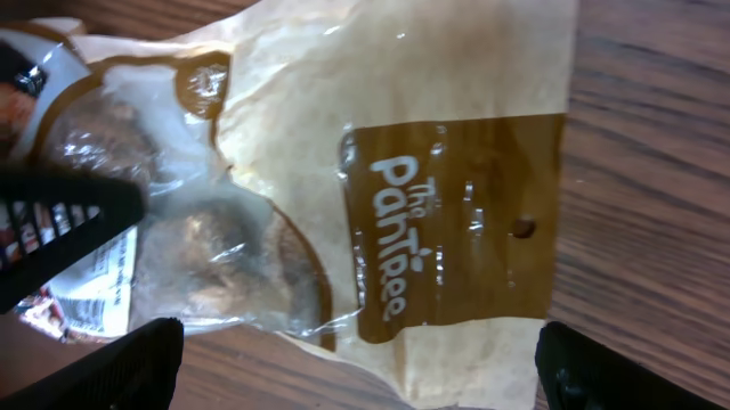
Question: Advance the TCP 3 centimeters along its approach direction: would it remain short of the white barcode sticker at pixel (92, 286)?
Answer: Yes

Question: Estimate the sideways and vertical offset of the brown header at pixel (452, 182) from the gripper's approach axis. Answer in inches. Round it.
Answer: 1 inch to the right, then 1 inch up

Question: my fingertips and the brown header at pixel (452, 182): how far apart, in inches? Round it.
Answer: 2 inches

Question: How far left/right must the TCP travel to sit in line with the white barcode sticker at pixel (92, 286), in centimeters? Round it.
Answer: 11 centimeters to the left

